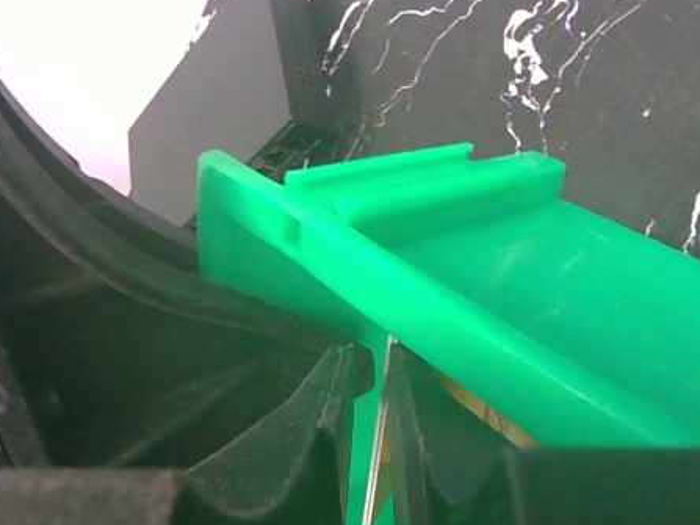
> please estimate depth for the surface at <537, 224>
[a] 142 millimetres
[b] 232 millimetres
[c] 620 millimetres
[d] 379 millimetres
a
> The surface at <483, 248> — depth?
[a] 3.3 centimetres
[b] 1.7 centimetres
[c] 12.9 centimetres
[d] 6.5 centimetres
c
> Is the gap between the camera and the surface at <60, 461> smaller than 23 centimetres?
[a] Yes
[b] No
a
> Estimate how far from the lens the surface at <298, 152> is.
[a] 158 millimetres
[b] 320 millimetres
b
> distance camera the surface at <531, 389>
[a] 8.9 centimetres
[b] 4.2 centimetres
a
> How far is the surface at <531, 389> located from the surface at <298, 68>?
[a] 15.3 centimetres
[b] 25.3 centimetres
b
